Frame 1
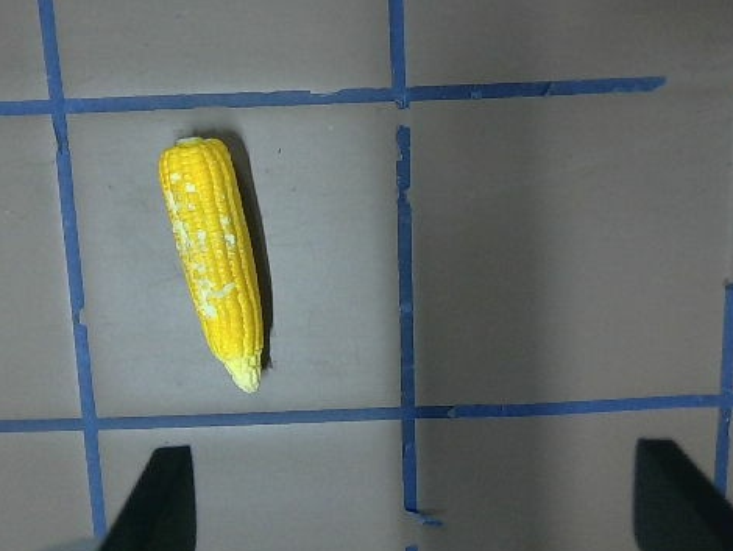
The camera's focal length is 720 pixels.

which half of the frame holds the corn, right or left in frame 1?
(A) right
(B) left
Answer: B
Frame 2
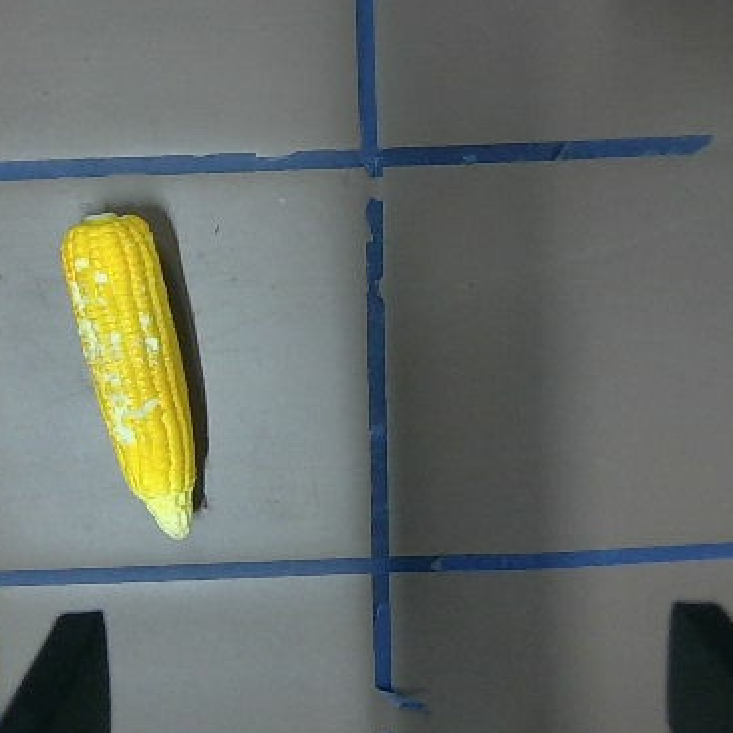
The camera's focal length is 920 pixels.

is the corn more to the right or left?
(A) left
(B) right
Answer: A
